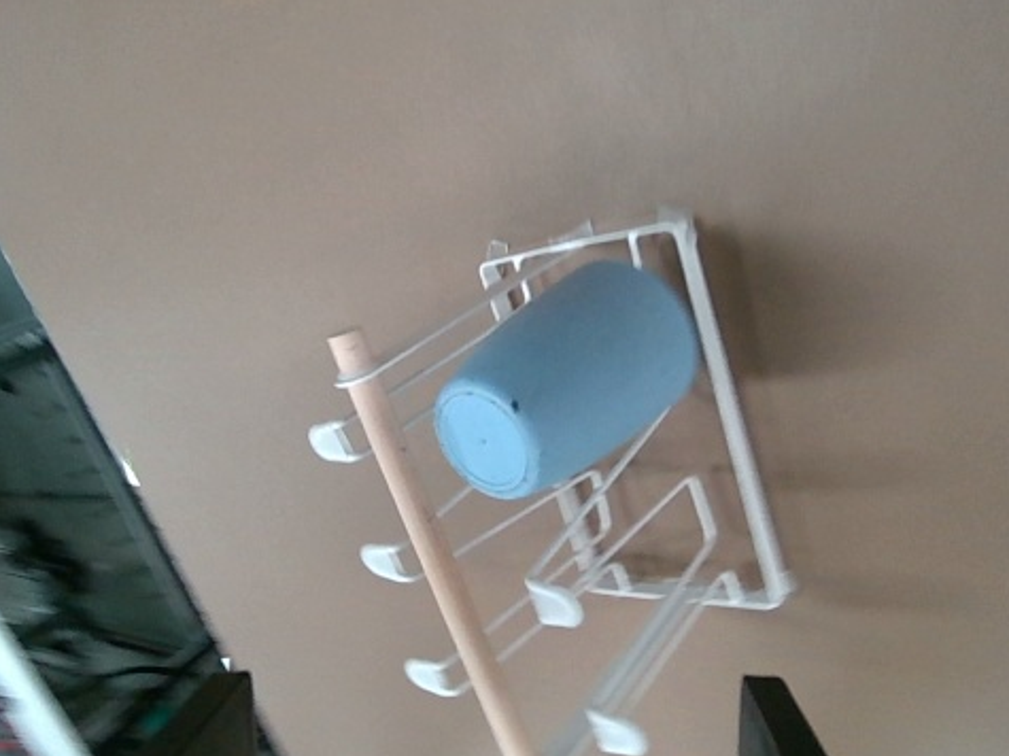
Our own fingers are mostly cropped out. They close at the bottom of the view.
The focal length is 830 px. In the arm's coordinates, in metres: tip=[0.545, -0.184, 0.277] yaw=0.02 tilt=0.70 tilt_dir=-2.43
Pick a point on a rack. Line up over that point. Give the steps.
Rack: pixel (595, 519)
Where the gripper would land: (867, 286)
Error right in the picture ≈ -0.143 m
Error up in the picture ≈ -0.190 m
Picture right, in the arm's axes = (cos(yaw), sin(yaw)) = (cos(0.02), sin(0.02)) = (1.000, 0.020)
Picture up, in the arm's axes = (-sin(yaw), cos(yaw)) = (-0.020, 1.000)
Move = error right × picture right + error up × picture up = -0.143 × (1.000, 0.020) + (-0.190) × (-0.020, 1.000) = (-0.139, -0.193) m
New position = tip + move = (0.545, -0.184) + (-0.139, -0.193) = (0.406, -0.377) m
Length of the move = √((-0.139)² + (-0.193)²) = 0.238 m
Lined up before the move (within 0.02 m)? 0.238 ≥ 0.02, so no
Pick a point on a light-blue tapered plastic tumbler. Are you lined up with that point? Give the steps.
Light-blue tapered plastic tumbler: pixel (595, 359)
Where the gripper would land: (867, 286)
Error right in the picture ≈ -0.072 m
Error up in the picture ≈ -0.005 m
Picture right, in the arm's axes = (cos(yaw), sin(yaw)) = (cos(0.02), sin(0.02)) = (1.000, 0.020)
Picture up, in the arm's axes = (-sin(yaw), cos(yaw)) = (-0.020, 1.000)
Move = error right × picture right + error up × picture up = -0.072 × (1.000, 0.020) + (-0.005) × (-0.020, 1.000) = (-0.072, -0.006) m
New position = tip + move = (0.545, -0.184) + (-0.072, -0.006) = (0.473, -0.190) m
Length of the move = √((-0.072)² + (-0.006)²) = 0.072 m
Lined up (within 0.02 m)? 0.072 ≥ 0.02, so no
